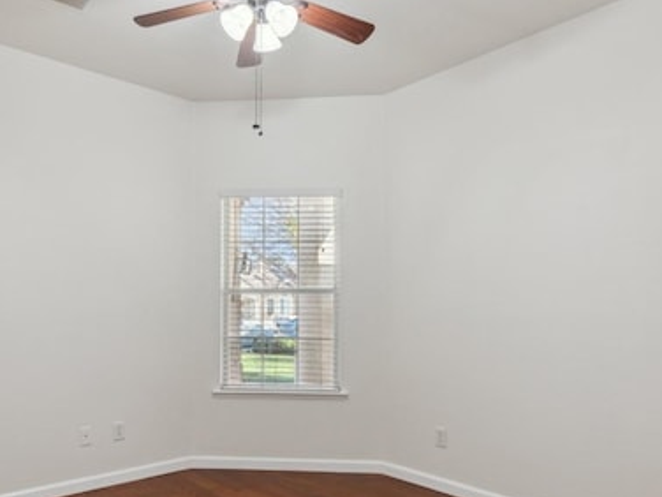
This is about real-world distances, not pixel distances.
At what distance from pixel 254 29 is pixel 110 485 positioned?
299 centimetres

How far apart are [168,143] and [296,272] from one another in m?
1.36

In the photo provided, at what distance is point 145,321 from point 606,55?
3.25 meters

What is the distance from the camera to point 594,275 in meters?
3.06

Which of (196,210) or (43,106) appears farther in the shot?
(196,210)

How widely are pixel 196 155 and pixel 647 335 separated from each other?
3.14m

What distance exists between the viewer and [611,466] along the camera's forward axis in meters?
2.91

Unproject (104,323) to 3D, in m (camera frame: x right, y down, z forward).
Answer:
(-1.56, 0.52, 3.55)

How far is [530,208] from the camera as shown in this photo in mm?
3371

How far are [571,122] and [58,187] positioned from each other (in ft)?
10.3

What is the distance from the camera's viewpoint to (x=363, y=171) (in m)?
4.14

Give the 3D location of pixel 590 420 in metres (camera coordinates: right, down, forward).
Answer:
(1.39, 0.94, 3.01)

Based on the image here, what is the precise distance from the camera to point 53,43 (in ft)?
10.5

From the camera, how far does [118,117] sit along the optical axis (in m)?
3.75

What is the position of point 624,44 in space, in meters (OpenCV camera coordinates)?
(1.49, -1.03, 3.04)

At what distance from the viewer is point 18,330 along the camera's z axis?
3141 millimetres

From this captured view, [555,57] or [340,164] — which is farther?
[340,164]

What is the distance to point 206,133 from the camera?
13.6ft

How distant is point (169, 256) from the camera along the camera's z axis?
3.95m

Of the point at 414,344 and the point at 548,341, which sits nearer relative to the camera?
the point at 548,341

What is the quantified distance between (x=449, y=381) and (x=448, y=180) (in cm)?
136
